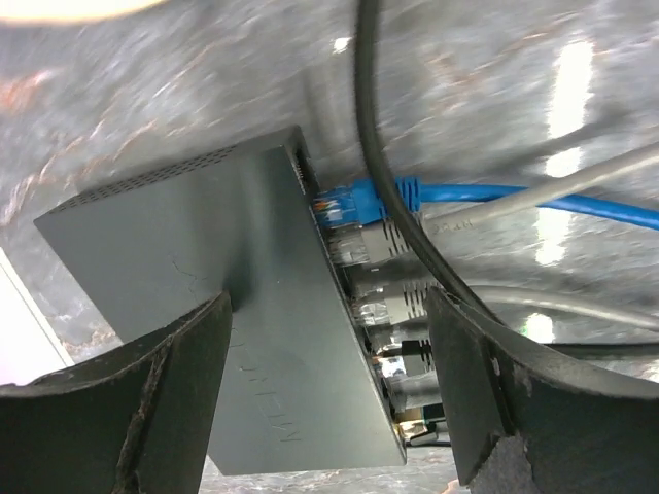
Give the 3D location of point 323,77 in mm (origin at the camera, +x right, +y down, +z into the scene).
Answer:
(-4, -55, 130)

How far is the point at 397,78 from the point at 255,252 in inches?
2.92

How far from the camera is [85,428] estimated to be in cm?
6.1

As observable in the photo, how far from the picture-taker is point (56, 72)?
0.140 metres

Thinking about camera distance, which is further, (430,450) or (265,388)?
(430,450)

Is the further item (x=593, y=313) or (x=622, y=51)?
(x=593, y=313)

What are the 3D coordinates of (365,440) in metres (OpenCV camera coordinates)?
(0.014, 0.089, 0.186)

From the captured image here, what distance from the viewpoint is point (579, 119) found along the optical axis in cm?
12.7

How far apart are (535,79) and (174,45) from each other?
0.115 metres

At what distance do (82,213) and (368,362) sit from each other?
0.120 m

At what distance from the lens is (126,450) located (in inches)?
2.86

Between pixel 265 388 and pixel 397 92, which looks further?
pixel 265 388

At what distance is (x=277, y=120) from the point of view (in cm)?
13.9

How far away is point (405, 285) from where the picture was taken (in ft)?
0.538

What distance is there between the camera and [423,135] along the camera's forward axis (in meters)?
0.135

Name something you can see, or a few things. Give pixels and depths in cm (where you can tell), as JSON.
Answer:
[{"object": "switch port", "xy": [310, 201], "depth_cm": 13.5}, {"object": "blue plug", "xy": [350, 201], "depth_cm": 13.9}, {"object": "black cable", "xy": [368, 124]}]

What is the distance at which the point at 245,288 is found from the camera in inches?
5.85

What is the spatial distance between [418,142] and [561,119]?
45 millimetres
